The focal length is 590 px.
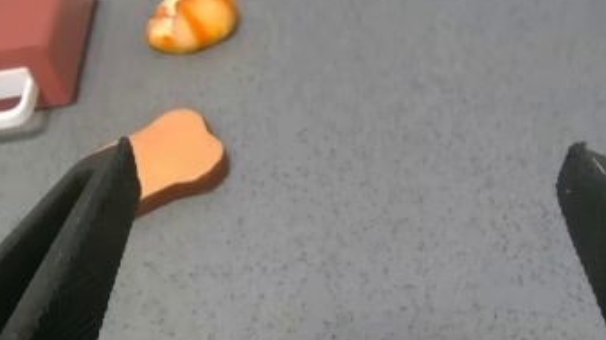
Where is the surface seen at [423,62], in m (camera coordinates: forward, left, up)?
(0.608, -0.125, 0.111)

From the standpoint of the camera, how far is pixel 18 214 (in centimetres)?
52.1

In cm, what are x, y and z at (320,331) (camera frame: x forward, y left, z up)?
(41.8, -1.3, -11.7)

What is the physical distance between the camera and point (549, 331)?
0.401m

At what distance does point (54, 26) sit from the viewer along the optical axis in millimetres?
588

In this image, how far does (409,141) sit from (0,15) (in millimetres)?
440

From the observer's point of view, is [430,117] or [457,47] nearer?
[430,117]

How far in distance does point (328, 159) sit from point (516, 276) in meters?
0.189

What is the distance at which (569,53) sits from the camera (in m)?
0.596

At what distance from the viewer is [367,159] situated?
1.721 ft

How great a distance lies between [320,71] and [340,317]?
0.282 meters

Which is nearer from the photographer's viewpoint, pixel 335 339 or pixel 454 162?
pixel 335 339

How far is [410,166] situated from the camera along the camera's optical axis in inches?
20.26

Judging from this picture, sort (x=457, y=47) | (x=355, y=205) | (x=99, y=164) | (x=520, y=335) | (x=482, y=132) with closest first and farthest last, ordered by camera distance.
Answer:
(x=99, y=164)
(x=520, y=335)
(x=355, y=205)
(x=482, y=132)
(x=457, y=47)

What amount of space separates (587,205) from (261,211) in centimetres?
39.6

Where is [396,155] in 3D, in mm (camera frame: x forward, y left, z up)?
(525, -84, 12)

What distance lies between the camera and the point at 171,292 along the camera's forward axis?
452 millimetres

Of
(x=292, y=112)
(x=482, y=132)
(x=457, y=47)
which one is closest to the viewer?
(x=482, y=132)

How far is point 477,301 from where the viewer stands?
422mm

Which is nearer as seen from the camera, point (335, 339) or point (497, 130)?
point (335, 339)

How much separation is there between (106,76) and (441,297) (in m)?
0.430

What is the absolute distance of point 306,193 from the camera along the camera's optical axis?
505 mm

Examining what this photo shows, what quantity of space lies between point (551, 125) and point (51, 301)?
52.7cm
